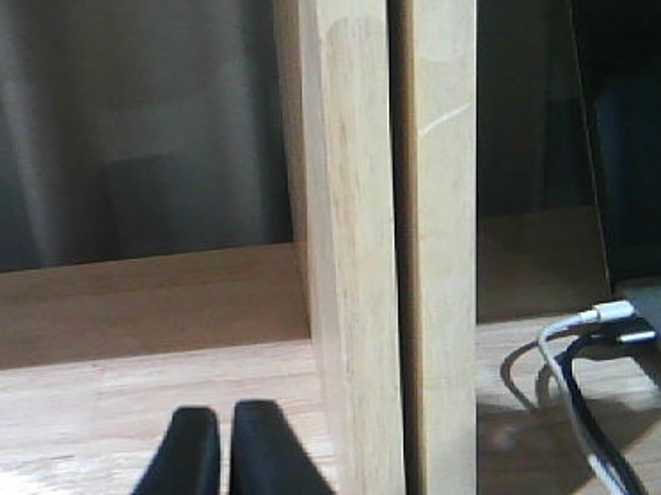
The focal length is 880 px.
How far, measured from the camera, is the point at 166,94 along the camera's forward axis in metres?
0.616

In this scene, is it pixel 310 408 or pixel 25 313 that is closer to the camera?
pixel 310 408

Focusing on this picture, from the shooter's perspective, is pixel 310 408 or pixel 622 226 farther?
pixel 622 226

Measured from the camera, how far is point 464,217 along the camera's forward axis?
0.260 meters

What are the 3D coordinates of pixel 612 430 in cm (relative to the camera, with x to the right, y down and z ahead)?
(11.9, 7.8, 39.6)

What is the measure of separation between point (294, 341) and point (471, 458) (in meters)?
0.188

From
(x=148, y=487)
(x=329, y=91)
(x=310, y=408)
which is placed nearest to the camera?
(x=148, y=487)

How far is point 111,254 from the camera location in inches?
25.71

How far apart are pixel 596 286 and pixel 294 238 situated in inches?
8.07

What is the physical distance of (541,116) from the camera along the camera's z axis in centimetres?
62.8

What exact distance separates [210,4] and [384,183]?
38.6cm

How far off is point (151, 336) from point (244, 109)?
207mm

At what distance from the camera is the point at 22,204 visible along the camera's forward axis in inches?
25.06

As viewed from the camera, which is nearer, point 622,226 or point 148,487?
point 148,487

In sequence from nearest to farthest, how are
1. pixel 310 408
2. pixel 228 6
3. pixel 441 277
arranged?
pixel 441 277
pixel 310 408
pixel 228 6

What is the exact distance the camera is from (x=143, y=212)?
651mm

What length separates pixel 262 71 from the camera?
0.612 metres

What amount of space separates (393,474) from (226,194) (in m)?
0.391

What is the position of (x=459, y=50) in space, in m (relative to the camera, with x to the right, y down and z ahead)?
(0.034, -0.052, 0.240)

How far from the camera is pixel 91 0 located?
0.583 metres

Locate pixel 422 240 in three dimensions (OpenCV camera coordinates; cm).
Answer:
(2.7, -0.2, 26.2)

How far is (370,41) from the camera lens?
0.233 m

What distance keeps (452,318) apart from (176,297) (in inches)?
11.25
